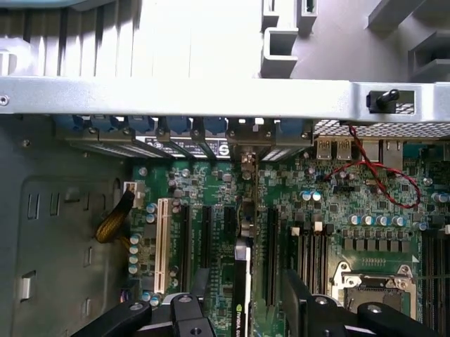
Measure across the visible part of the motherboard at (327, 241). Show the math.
Actual span ≈ 28.7 cm
Edge pixels: (130, 252), (444, 236)
Apparent span = sqrt((444 - 130)^2 + (252 - 236)^2) = 314 px
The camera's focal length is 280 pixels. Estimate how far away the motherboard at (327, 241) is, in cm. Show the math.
Distance from the camera = focal length * actual span / apparent span = 280 * 28.7 / 314 = 25.6 cm
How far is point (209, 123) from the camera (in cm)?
14.6
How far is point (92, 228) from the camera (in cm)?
21.3
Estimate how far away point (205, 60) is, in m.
0.292
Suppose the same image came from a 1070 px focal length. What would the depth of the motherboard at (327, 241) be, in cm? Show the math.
Distance from the camera = focal length * actual span / apparent span = 1070 * 28.7 / 314 = 97.8 cm
